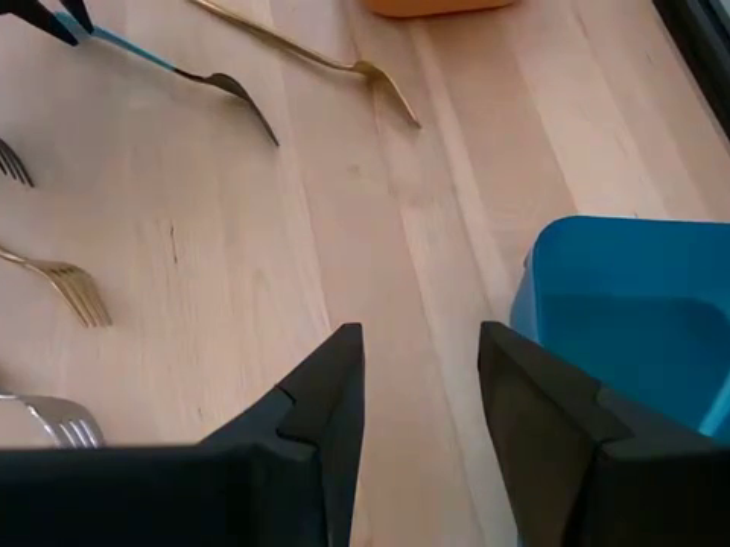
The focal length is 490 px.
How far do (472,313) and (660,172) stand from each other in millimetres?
137

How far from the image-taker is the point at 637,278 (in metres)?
0.233

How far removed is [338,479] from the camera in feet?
0.247

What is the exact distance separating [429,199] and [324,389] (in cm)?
20.9

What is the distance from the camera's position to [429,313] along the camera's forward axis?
24.8 centimetres

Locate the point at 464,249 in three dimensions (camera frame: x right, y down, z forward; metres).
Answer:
(0.052, -0.012, 0.260)

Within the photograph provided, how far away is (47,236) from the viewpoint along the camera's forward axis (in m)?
0.270

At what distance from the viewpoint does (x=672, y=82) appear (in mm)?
292

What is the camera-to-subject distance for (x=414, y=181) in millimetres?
274

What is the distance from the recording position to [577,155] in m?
0.277

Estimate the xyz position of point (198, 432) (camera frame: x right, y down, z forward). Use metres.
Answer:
(-0.078, 0.075, 0.232)

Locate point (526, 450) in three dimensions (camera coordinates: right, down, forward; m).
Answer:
(0.026, 0.029, 0.080)

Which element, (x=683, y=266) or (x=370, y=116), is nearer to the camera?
(x=683, y=266)

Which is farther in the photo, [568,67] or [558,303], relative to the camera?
[568,67]

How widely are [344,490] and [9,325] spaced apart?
0.248 metres

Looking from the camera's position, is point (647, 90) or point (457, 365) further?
point (647, 90)

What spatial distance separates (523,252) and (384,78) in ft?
0.435

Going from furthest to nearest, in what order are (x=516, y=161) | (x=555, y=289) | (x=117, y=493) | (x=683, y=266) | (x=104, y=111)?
1. (x=104, y=111)
2. (x=516, y=161)
3. (x=555, y=289)
4. (x=683, y=266)
5. (x=117, y=493)

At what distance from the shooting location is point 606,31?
0.307 m

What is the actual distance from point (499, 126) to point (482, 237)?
0.236ft

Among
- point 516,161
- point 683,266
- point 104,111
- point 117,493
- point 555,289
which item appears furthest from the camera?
point 104,111

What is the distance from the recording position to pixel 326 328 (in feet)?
0.812

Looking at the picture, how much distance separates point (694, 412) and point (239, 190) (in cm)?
25.3
